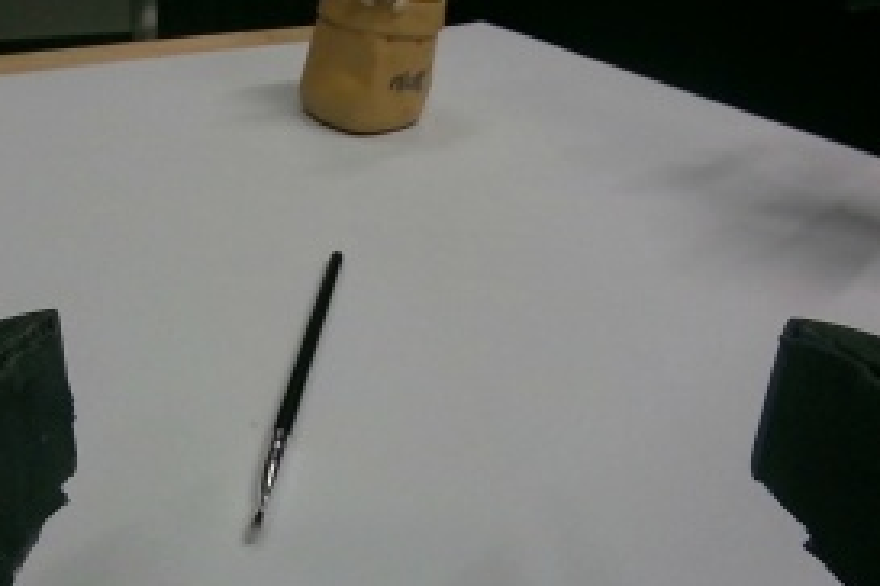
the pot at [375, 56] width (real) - 0.074 meters
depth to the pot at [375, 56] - 0.404 meters
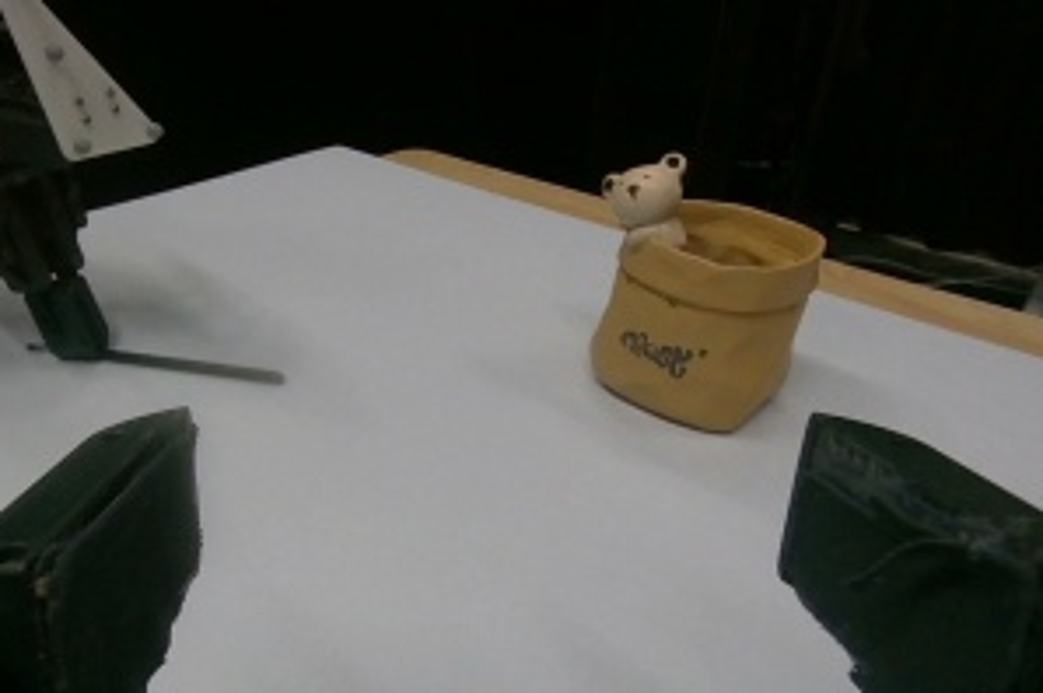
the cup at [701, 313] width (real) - 0.076 meters
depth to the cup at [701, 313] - 0.299 meters
